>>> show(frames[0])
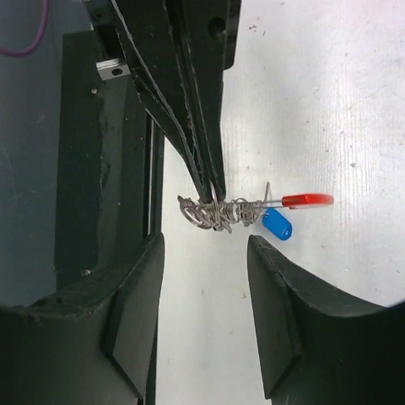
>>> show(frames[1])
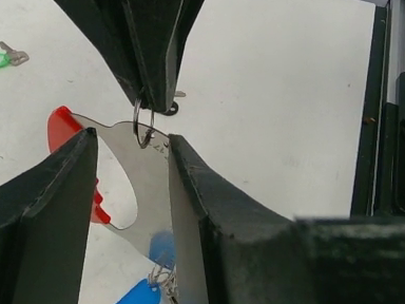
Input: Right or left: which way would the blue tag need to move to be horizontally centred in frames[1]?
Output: Right
